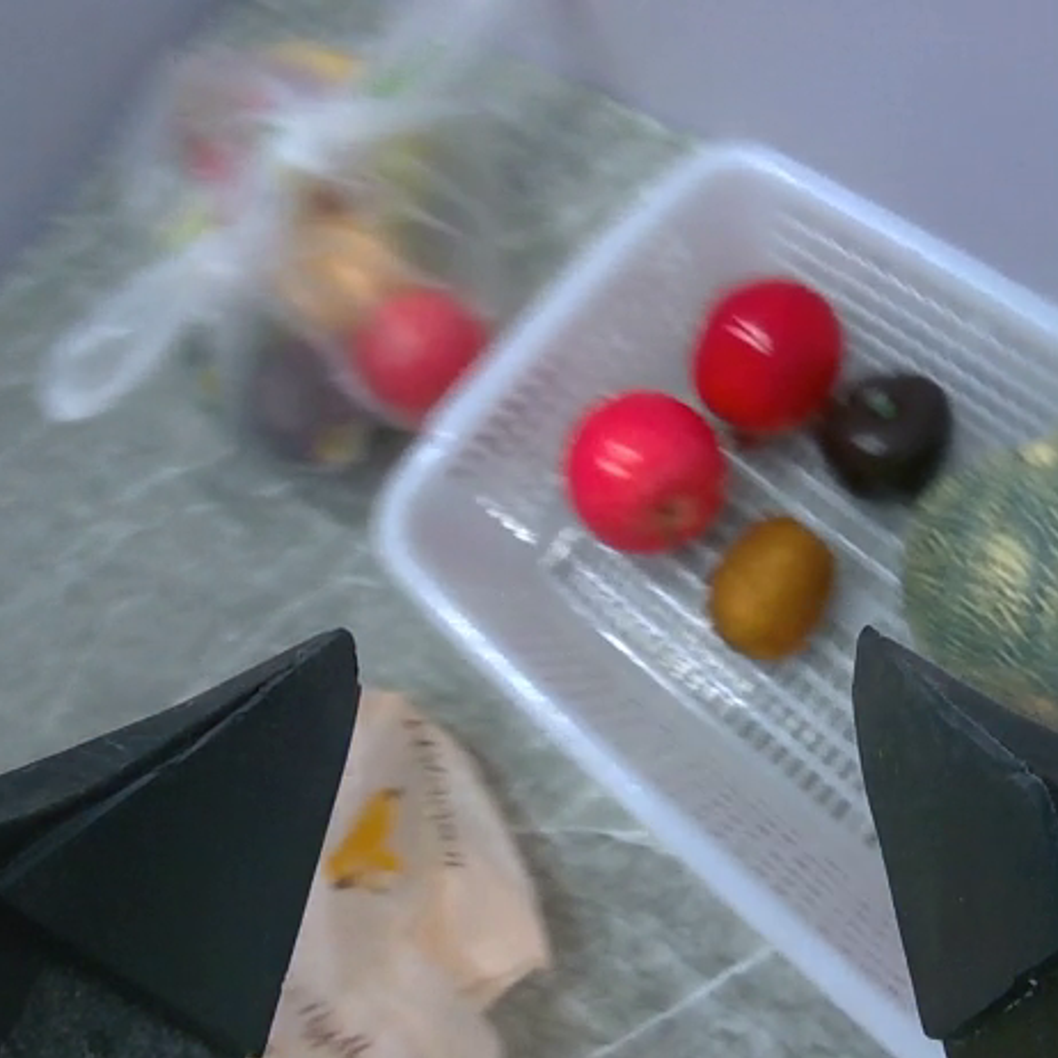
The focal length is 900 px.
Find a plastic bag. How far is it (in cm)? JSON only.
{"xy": [310, 184], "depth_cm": 45.3}
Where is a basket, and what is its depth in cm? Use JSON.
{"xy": [722, 749], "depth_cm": 44.5}
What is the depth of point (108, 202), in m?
0.655
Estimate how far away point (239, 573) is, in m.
0.540
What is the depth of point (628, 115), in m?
0.572
